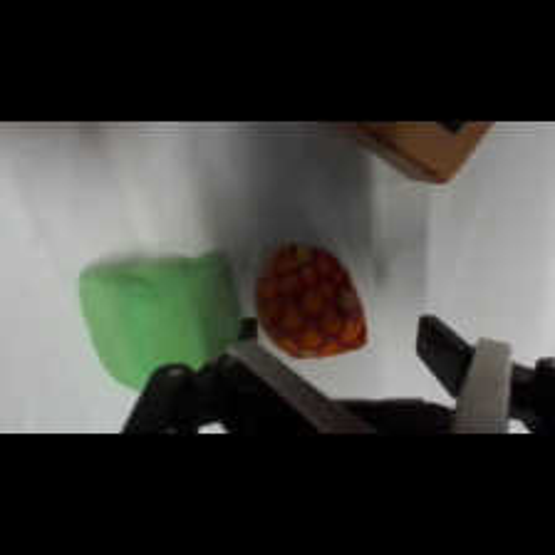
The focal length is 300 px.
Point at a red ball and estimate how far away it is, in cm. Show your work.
Location: (310, 301)
Opposite edges: (287, 244), (324, 354)
Size in the image = √((324 − 287)² + (354 − 244)²) = 116 px
True size ≈ 6.8 cm
Distance from the camera = focal length × true size ÷ size in the image = 300 × 6.8 ÷ 116 = 17.6 cm
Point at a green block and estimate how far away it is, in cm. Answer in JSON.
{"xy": [154, 315], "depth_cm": 16.9}
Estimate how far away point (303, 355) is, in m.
0.176
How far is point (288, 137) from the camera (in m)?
0.175
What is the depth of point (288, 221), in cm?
19.2
